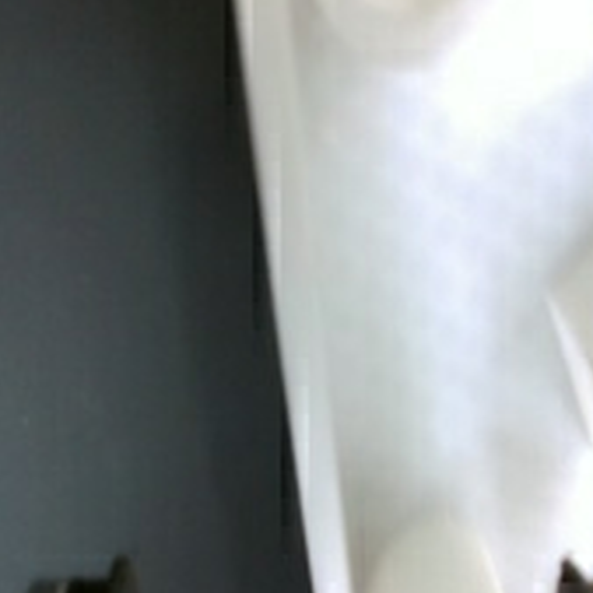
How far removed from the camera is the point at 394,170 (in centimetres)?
11.1

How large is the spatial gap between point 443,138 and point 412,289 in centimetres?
1.9

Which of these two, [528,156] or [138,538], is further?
[138,538]

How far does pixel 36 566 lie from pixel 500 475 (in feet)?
0.365

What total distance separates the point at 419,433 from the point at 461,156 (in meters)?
0.037

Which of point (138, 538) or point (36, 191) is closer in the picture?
point (36, 191)

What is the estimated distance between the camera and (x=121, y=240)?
0.116 m

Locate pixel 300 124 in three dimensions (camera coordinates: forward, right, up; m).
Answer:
(0.108, 0.001, 0.019)

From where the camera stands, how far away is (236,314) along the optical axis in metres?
0.121

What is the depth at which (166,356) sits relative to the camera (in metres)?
0.123

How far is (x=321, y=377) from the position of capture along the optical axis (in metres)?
0.121

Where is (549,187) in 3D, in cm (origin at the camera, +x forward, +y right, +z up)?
(11.3, 5.2, 1.3)

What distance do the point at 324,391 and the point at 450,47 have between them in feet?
0.156

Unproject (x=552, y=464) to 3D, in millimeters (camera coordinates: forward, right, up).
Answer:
(129, 61, -22)

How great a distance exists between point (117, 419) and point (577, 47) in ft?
0.345

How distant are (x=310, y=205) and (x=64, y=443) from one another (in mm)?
64

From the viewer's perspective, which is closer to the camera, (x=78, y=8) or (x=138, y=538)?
(x=78, y=8)

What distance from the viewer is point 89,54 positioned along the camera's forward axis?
0.107 metres

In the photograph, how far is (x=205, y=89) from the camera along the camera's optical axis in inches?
4.29

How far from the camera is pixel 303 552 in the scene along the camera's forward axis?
0.136 metres

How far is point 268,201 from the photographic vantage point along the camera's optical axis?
112 millimetres
